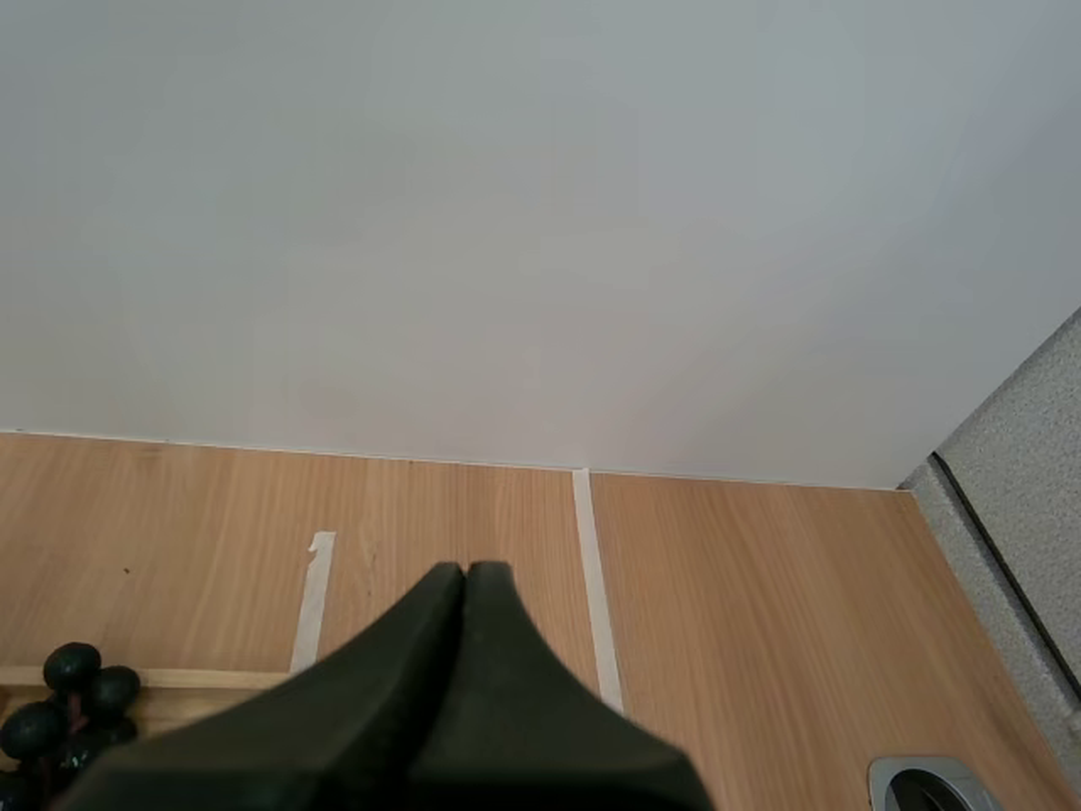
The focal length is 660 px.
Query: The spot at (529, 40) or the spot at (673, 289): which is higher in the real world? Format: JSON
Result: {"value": "spot at (529, 40)"}
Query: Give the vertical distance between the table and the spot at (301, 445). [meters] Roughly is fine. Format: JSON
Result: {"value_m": 0.00}
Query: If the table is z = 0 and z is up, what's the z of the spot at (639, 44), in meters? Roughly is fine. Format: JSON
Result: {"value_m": 0.27}
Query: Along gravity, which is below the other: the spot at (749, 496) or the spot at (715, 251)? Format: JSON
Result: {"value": "spot at (749, 496)"}
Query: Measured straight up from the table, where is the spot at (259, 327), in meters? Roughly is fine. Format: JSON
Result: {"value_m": 0.10}
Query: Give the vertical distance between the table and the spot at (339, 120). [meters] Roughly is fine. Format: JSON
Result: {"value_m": 0.22}
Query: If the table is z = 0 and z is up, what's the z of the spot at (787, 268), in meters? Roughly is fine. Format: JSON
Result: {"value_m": 0.18}
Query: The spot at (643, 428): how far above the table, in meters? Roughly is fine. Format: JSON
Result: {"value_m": 0.05}
